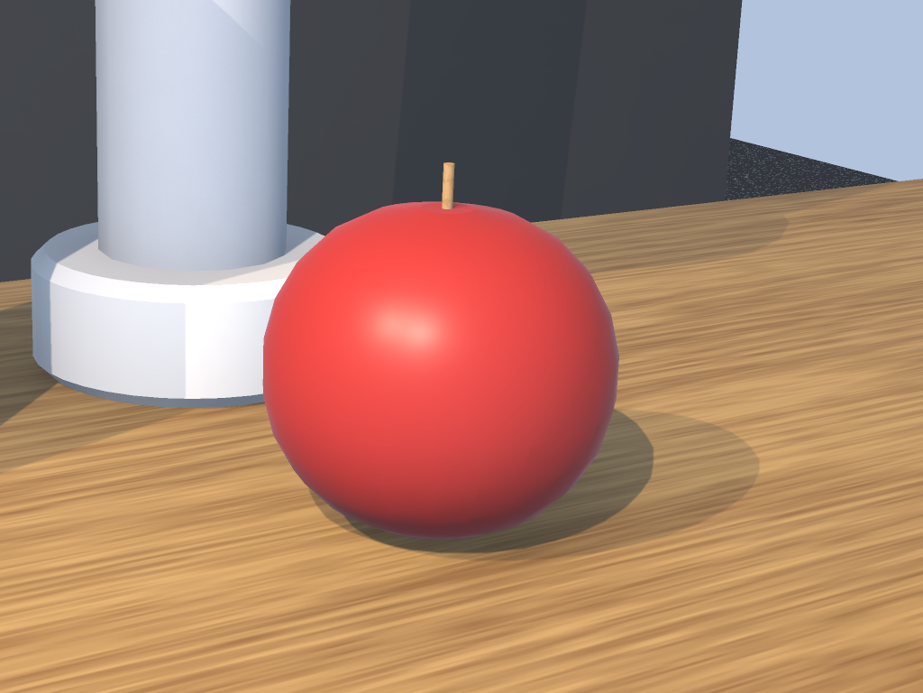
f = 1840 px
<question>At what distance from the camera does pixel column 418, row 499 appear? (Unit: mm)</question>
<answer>397</answer>
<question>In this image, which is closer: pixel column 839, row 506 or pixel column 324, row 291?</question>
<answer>pixel column 324, row 291</answer>
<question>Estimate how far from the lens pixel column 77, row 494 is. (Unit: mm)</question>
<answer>443</answer>
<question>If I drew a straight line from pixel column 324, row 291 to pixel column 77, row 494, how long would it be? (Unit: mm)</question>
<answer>91</answer>
